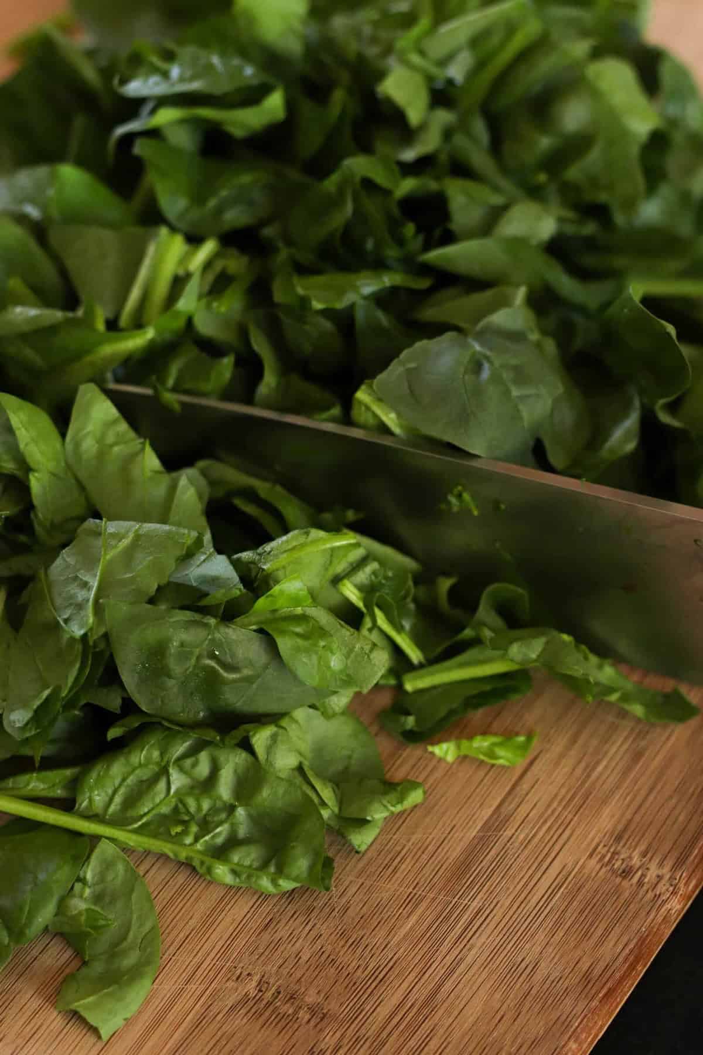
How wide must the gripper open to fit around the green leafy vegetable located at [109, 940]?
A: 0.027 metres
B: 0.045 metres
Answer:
A
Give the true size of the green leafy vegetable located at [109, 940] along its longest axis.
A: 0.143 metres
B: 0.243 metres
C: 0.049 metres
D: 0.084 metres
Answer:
C
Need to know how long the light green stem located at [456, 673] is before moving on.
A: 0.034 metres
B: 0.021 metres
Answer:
A
